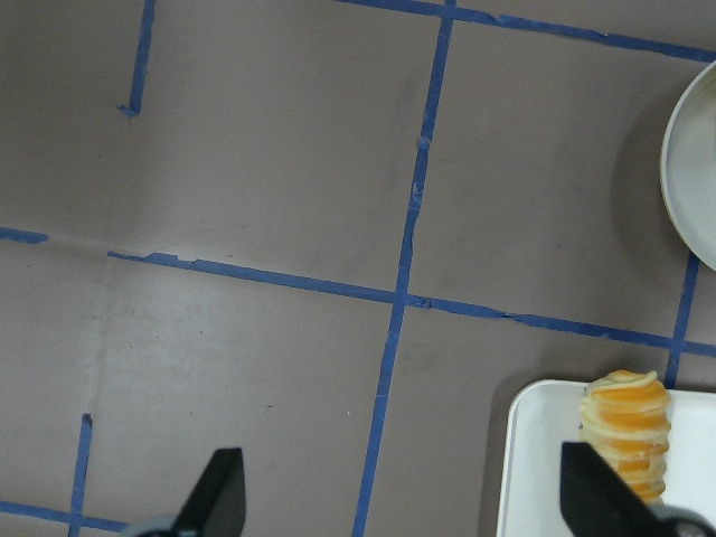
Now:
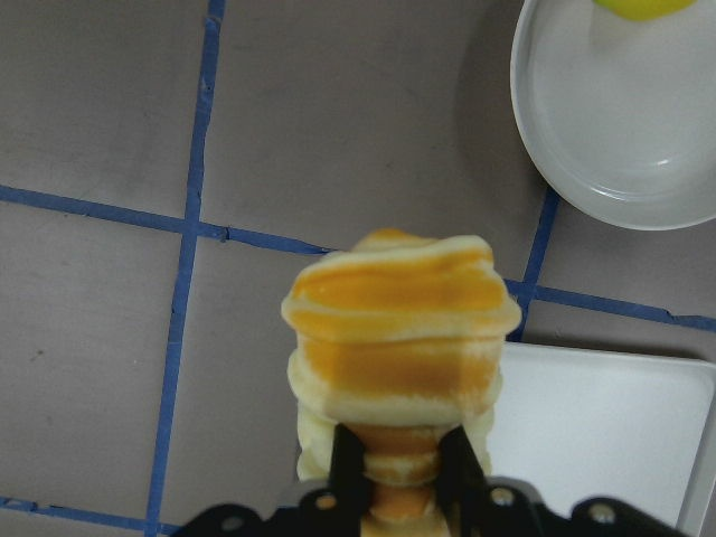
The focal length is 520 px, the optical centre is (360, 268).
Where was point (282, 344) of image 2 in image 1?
[471, 396]
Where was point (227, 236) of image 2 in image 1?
[429, 305]
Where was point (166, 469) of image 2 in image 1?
[367, 511]
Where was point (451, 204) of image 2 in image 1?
[610, 275]
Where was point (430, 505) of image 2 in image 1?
moved
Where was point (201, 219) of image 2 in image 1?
[409, 292]
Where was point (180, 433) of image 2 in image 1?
[382, 477]
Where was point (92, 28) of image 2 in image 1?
[332, 150]
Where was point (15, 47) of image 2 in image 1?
[273, 165]
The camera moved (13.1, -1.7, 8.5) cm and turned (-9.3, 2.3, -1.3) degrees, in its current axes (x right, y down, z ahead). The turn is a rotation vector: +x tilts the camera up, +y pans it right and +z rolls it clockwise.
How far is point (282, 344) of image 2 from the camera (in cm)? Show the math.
Match in image 1: (471, 396)
Lens distortion: small
Without the rotation = (471, 396) rotated by (9.3, -2.3, 1.3) degrees = (445, 311)
Shift in x = 445 − 282 = 163 px
Pixels from centre = 445 − 360 = 85 px
Depth = (focal length × move right − pixels from centre × move ahead) / shift = (520 × 13.1 − 85 × 8.5) / 163 = (6812 − 722.5) / 163 = 6089.5 / 163 = 37.4 cm
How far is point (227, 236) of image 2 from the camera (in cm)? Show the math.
Match in image 1: (429, 305)
Lens distortion: small
Without the rotation = (429, 305) rotated by (9.3, -2.3, 1.3) degrees = (408, 222)
Shift in x = 408 − 227 = 181 px
Pixels from centre = 408 − 360 = 48 px
Depth = (focal length × move right − pixels from centre × move ahead) / shift = (520 × 13.1 − 48 × 8.5) / 181 = (6812 − 408) / 181 = 6404 / 181 = 35.4 cm
